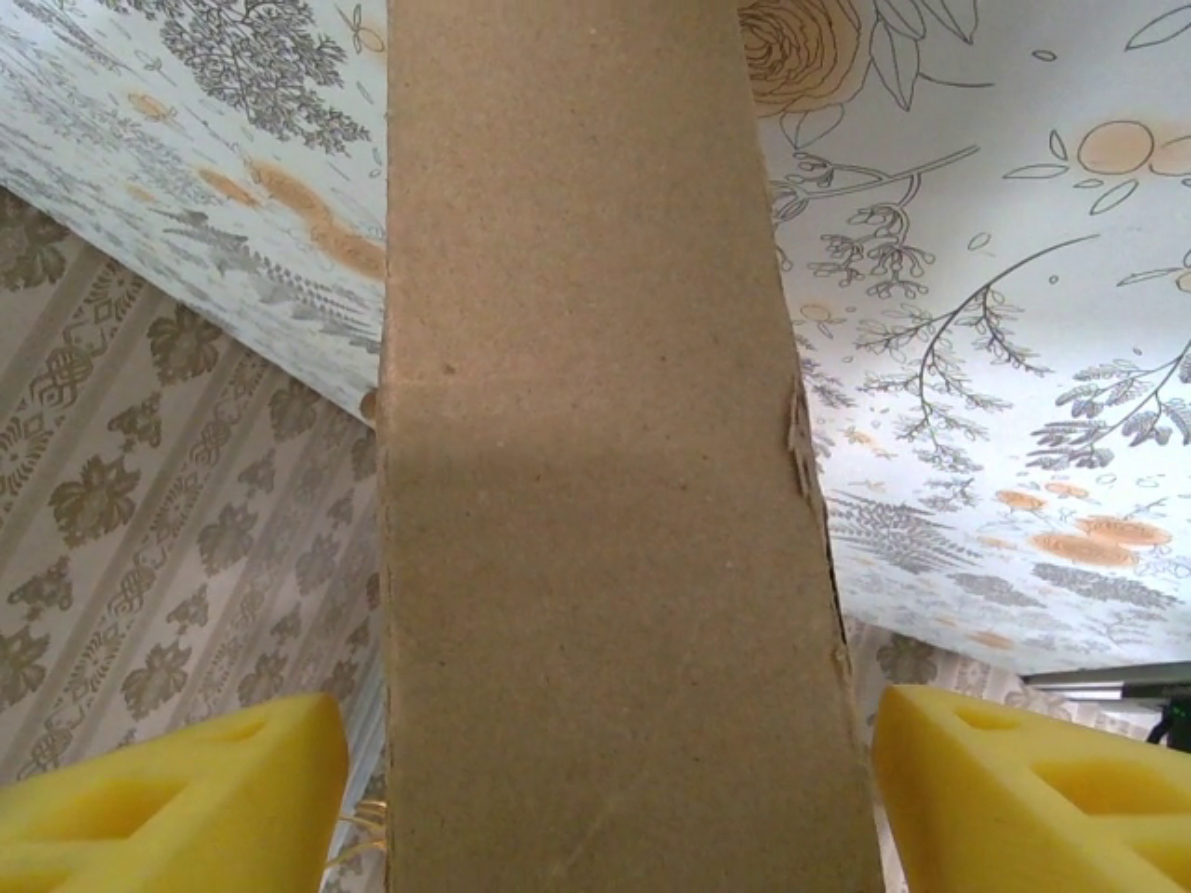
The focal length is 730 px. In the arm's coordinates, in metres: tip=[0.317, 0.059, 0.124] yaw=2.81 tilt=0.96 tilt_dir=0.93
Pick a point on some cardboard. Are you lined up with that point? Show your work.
Cardboard: at (596, 467)
Where the gripper would land if lowered vertically: (883, 30)
Error right in the picture ≈ -0.013 m
Error up in the picture ≈ 0.022 m, after correcting for the viewing angle (in raw pixels, the point is below the landing spot)
Picture right, in the arm's axes = (cos(yaw), sin(yaw)) = (cos(2.81), sin(2.81)) = (-0.946, 0.326)
Picture up, in the arm's axes = (-sin(yaw), cos(yaw)) = (-0.326, -0.946)
Move = error right · picture right + error up · picture up = -0.013 · (-0.946, 0.326) + 0.022 · (-0.326, -0.946) = (0.005, -0.025) m
Target = tip + move = (0.317, 0.059) + (0.005, -0.025) = (0.322, 0.034) m
Distance to move = √(0.005² + (-0.025)²) = 0.025 m
Lined up (within 0.02 m)? 0.025 ≥ 0.02, so no
